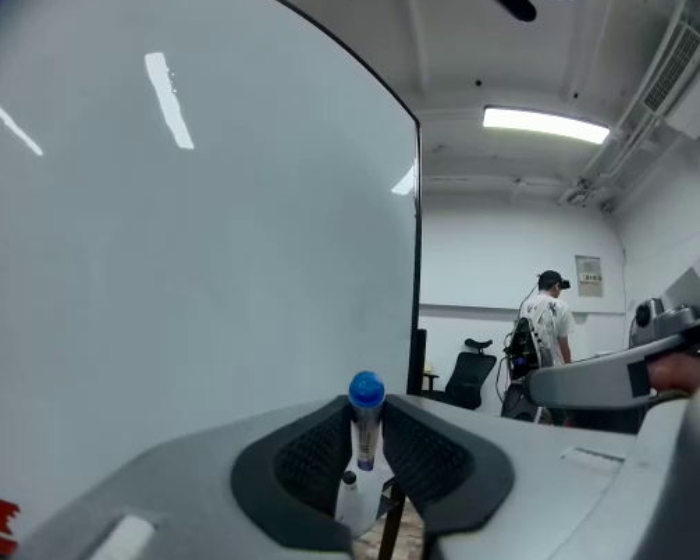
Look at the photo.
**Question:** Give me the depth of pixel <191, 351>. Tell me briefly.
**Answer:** The camera depth at pixel <191, 351> is 159 mm.

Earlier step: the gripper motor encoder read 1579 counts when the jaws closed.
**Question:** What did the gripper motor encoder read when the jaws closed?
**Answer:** 1579 counts

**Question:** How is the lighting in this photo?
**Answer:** The room is brightly lit by a ceiling light, with glare reflecting off the glossy white board.

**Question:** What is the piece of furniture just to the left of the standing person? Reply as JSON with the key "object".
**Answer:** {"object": "black office chair"}

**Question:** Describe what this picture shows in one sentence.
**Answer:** A gripper holds a marker with a blue end in front of a large glossy white board, while a person wearing a cap and a headset stands in the background of a white room.

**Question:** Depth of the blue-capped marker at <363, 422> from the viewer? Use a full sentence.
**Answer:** The blue-capped marker at <363, 422> appears at a camera distance of 91 mm.

